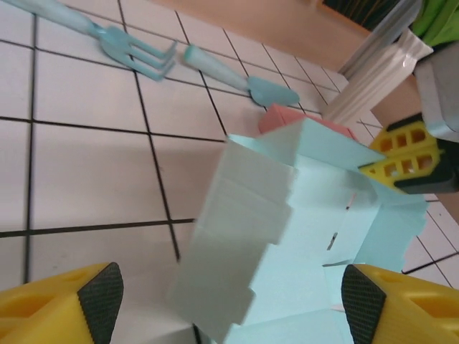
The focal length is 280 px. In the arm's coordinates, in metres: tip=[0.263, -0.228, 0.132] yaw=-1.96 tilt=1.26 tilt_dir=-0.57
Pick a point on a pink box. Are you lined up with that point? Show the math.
Pink box: at (280, 116)
Where the gripper would land if lowered straight down: below the picture
Error right in the picture: about 0.114 m
Error up in the picture: about 0.262 m
Picture right, in the arm's axes = (cos(yaw), sin(yaw)) = (cos(-1.96), sin(-1.96)) = (-0.379, -0.925)
Picture up, in the arm's axes = (-sin(yaw), cos(yaw)) = (0.925, -0.379)
Move = error right * picture right + error up * picture up = 0.114 * (-0.379, -0.925) + 0.262 * (0.925, -0.379) = (0.199, -0.205) m
New position = tip + move = (0.263, -0.228) + (0.199, -0.205) = (0.462, -0.433) m
Length of the move = sqrt(0.199^2 + (-0.205)^2) = 0.286 m
Lined up (within 0.02 m)? 0.286 >= 0.02, so no
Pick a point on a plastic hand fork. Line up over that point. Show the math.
Plastic hand fork: at (118, 44)
Where the gripper would land if lowered straight down: below the picture
Error right in the picture: about -0.094 m
Error up in the picture: about 0.308 m
Picture right, in the arm's axes = (cos(yaw), sin(yaw)) = (cos(-1.96), sin(-1.96)) = (-0.379, -0.925)
Picture up, in the arm's axes = (-sin(yaw), cos(yaw)) = (0.925, -0.379)
Move = error right * picture right + error up * picture up = -0.094 * (-0.379, -0.925) + 0.308 * (0.925, -0.379) = (0.321, -0.030) m
New position = tip + move = (0.263, -0.228) + (0.321, -0.030) = (0.584, -0.258) m
Length of the move = sqrt(0.321^2 + (-0.030)^2) = 0.322 m
Already lined up (within 0.02 m)? 0.322 >= 0.02, so no
